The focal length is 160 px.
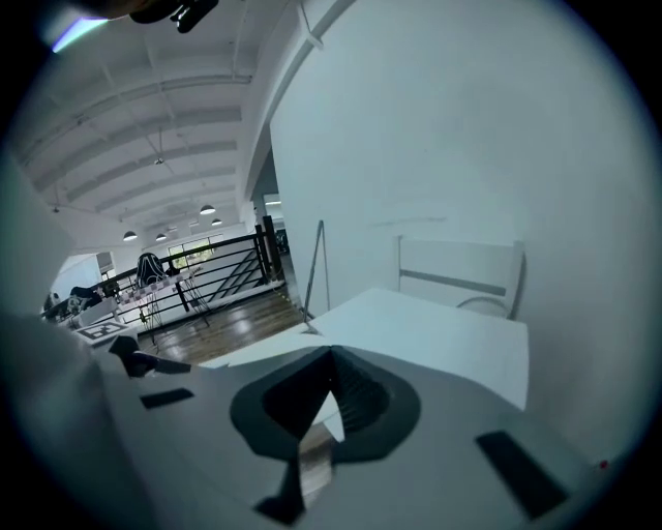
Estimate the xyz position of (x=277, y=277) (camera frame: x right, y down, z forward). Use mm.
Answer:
(-969, 209, 2643)

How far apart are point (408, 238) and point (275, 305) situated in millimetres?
1943

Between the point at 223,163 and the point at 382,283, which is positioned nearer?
the point at 382,283

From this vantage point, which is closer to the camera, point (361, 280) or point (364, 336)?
point (364, 336)

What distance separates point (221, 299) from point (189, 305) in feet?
2.111

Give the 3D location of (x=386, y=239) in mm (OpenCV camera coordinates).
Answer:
(192, -95, 545)

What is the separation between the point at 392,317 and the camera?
36.5 centimetres

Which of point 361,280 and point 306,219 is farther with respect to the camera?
point 306,219

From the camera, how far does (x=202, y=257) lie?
214.9cm

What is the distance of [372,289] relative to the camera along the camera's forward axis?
1.736ft

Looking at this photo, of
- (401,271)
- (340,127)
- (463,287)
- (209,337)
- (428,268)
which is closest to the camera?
(463,287)

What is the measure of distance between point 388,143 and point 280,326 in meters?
1.702

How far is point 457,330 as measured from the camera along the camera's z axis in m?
0.264

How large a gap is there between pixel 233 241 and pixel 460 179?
2.677m

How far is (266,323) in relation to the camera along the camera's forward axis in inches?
64.77

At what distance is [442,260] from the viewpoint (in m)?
0.367

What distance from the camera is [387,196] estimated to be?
488 millimetres

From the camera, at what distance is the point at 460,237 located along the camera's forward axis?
1.097 ft

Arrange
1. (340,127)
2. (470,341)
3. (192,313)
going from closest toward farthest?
(470,341)
(340,127)
(192,313)

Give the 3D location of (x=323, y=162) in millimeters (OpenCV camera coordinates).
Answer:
(-51, -535, 719)

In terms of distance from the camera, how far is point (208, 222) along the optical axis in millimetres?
4959

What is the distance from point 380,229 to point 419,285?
0.241 metres

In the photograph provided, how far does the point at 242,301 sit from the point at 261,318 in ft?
2.601
